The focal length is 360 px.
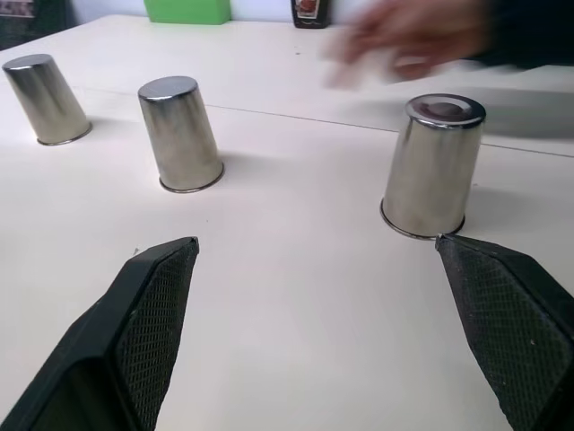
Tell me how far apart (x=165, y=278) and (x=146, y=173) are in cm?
26.3

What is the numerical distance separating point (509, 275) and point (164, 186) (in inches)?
10.77

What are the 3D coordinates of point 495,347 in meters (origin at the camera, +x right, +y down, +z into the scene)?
(0.046, 0.028, 0.075)

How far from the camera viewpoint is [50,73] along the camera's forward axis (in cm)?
34.5

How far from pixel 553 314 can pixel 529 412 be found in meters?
0.019

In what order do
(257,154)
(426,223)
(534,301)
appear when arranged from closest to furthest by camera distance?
(534,301) → (426,223) → (257,154)

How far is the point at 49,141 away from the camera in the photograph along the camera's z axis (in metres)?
0.371

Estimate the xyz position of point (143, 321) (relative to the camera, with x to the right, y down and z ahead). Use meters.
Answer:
(-0.026, 0.020, 0.065)

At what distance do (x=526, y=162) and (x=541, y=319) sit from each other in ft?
0.881

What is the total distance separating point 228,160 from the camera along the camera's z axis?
322 mm

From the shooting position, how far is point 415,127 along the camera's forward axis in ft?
0.641

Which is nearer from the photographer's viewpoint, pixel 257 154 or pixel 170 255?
pixel 170 255

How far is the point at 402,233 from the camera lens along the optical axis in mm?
236

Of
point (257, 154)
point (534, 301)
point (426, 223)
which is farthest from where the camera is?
point (257, 154)

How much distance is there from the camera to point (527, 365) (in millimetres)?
65

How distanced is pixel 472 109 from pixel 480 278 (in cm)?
15.0

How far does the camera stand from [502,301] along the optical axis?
2.86 inches

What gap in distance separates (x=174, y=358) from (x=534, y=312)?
74 mm

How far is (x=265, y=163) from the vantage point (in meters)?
0.313

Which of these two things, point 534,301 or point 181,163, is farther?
point 181,163

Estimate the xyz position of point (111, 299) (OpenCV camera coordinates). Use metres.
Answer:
(-0.032, 0.016, 0.065)

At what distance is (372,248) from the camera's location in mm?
229

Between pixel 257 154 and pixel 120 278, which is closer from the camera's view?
pixel 120 278
